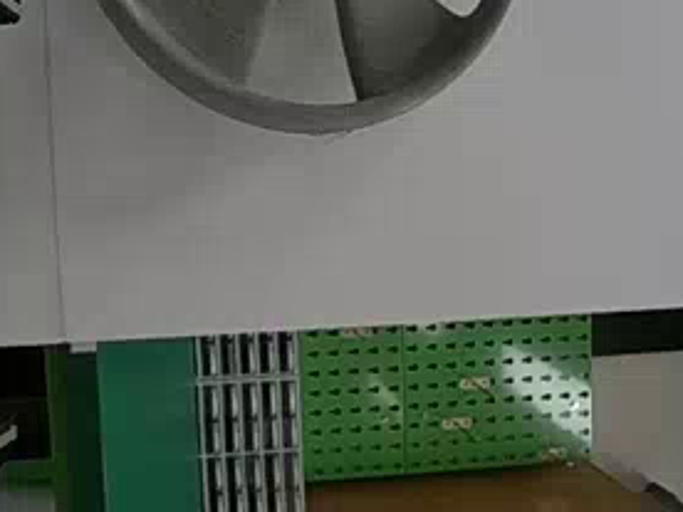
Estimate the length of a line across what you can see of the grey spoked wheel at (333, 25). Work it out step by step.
True span: about 23.2 cm
Edge pixels: (117, 25), (496, 25)
Span in the image = 496 - 117 = 379 px
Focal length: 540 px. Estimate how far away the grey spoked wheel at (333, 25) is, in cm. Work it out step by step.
Depth = focal length * true span / span in the image = 540 * 23.2 / 379 = 33.1 cm
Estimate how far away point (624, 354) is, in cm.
141.0
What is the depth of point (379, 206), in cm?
42.9
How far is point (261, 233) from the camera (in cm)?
42.5
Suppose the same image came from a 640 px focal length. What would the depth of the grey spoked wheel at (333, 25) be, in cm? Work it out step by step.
Depth = focal length * true span / span in the image = 640 * 23.2 / 379 = 39.2 cm
